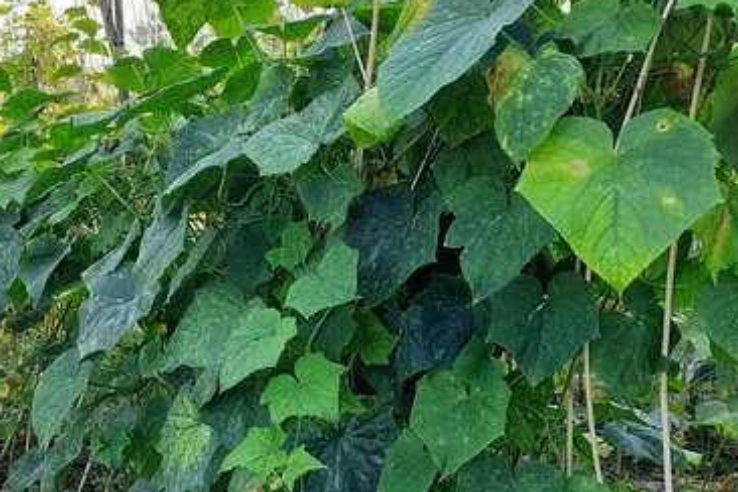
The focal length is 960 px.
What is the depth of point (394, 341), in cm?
102.4
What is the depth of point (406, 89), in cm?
85.5
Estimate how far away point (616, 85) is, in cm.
89.9
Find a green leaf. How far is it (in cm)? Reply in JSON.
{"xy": [622, 188], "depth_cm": 79.1}
